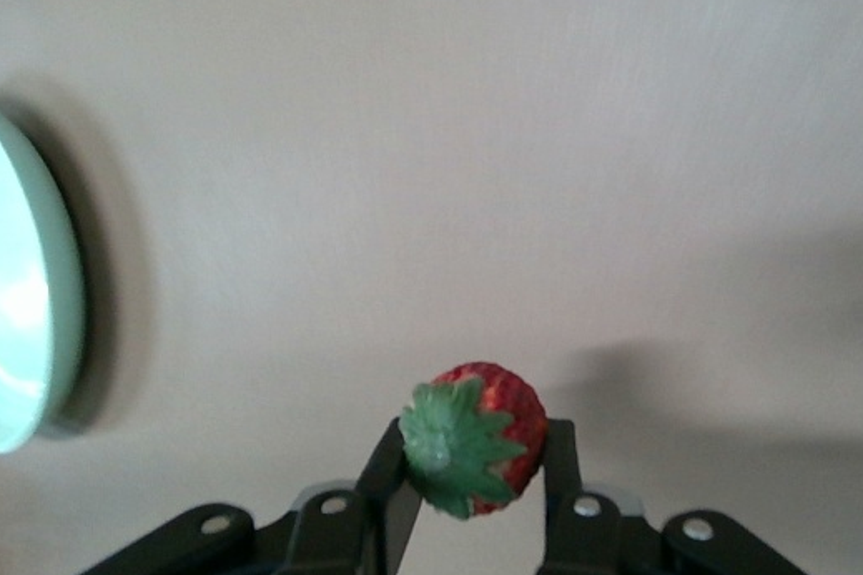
Relative to the mint-green plate at column 17, row 358, is the strawberry at column 473, row 424 on the left or the right in the image? right
Would a finger opening of 6.6 cm be wide enough for the strawberry at column 473, row 424? yes
For the mint-green plate at column 17, row 358 to reach the strawberry at column 473, row 424, which depth direction relative to the camera is needed: farther or closer? closer
